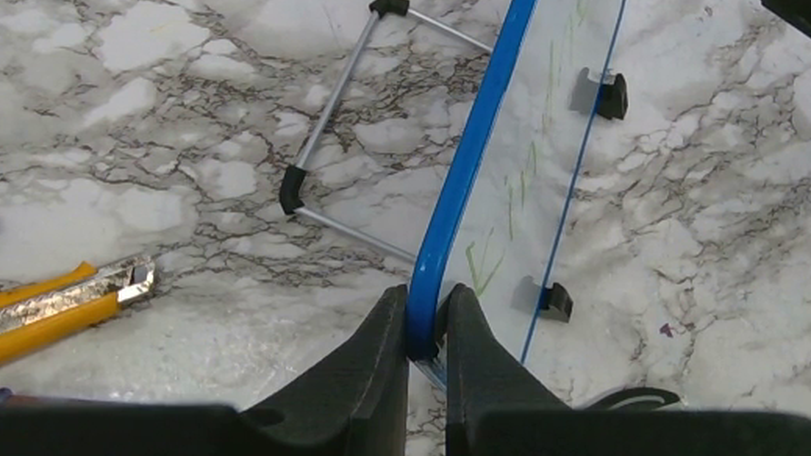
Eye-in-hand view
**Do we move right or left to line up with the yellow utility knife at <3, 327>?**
Left

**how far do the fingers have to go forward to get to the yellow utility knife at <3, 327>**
6.1 cm

